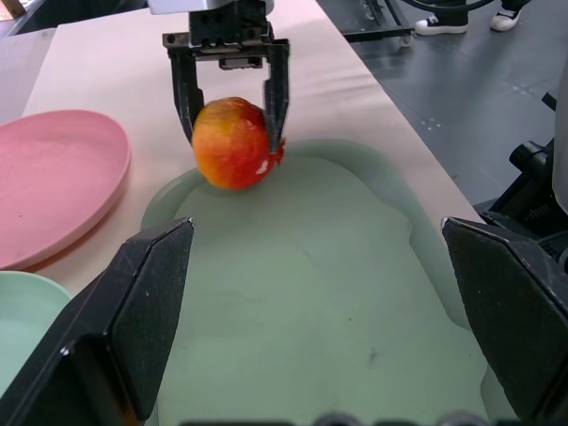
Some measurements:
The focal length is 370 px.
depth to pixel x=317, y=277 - 241 millimetres
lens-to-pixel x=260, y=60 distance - 267 millimetres
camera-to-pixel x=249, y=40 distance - 241 millimetres
